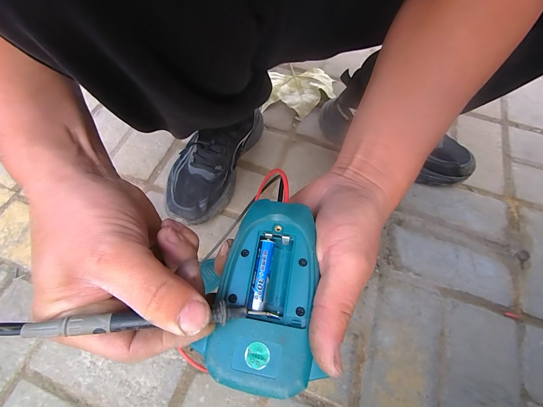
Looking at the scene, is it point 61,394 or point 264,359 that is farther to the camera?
point 61,394

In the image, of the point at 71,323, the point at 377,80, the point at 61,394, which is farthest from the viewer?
the point at 61,394

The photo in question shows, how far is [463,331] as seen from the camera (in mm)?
373

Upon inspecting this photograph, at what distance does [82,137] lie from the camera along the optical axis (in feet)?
0.57

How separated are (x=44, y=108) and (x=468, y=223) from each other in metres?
0.56

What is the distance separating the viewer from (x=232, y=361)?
0.453ft

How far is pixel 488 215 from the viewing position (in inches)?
18.28

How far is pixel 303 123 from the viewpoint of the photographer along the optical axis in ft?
1.80

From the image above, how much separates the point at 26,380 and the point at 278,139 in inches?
20.34

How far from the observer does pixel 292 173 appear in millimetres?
486

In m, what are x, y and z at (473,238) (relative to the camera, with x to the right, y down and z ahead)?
(0.327, 0.057, 0.448)

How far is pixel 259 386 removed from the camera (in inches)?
5.27

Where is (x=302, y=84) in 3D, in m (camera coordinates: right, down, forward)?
(0.067, -0.263, 0.607)

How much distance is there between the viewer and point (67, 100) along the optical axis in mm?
185

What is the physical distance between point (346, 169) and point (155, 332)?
161 millimetres

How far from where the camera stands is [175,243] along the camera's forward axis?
15.1 centimetres

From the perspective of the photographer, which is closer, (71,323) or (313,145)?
(71,323)

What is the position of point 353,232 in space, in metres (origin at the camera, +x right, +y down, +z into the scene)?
(0.046, 0.017, 0.152)

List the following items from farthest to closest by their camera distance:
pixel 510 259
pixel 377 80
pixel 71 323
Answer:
1. pixel 510 259
2. pixel 377 80
3. pixel 71 323

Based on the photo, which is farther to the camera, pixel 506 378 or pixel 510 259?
pixel 510 259

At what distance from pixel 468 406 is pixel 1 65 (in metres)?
0.56

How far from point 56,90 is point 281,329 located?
0.720ft

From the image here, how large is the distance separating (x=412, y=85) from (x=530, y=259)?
41.9 centimetres
